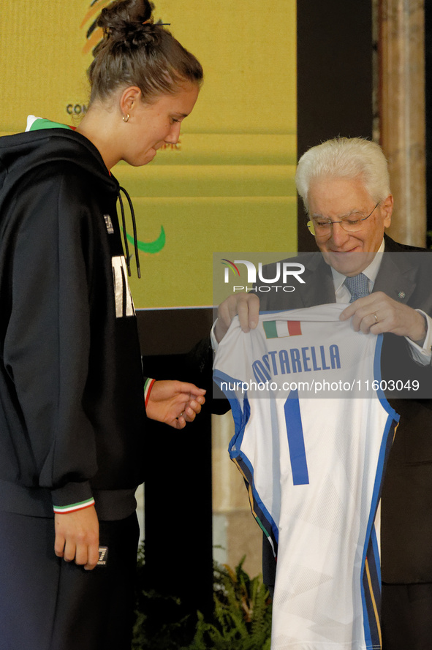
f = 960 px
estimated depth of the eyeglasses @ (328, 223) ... 6.3 ft
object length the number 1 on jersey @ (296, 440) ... 0.6 ft
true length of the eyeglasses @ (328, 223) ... 0.5 ft
